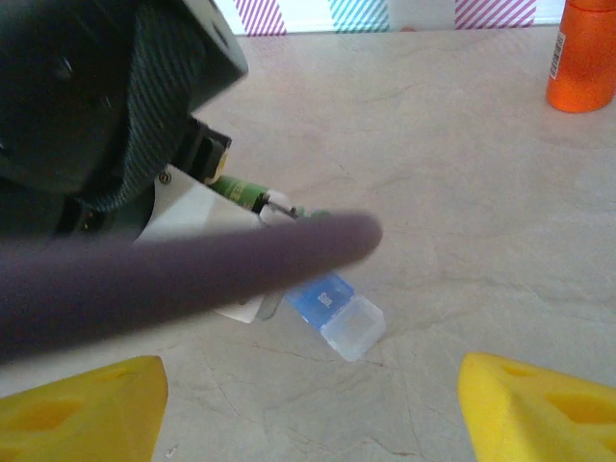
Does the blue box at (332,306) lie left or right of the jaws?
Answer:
Right
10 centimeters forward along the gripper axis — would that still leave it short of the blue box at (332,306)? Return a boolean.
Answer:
True
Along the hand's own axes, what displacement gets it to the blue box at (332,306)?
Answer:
1.8 centimeters right, 9.3 centimeters down, 15.0 centimeters forward
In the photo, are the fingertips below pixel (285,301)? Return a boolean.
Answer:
True
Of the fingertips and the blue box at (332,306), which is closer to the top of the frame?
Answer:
The blue box at (332,306)
